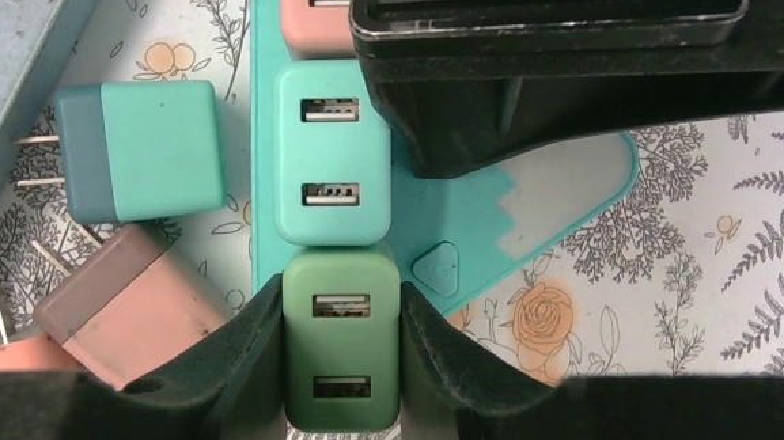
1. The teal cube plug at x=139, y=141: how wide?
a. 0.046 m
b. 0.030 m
a.
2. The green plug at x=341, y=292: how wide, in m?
0.021 m
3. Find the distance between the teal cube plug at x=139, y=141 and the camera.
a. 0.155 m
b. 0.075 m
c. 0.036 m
a.
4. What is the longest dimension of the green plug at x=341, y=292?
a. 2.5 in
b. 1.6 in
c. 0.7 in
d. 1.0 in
b.
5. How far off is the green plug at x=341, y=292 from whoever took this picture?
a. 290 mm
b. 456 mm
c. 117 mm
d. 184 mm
c.
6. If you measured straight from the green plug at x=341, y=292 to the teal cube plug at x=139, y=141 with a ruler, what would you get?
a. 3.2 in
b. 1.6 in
a.
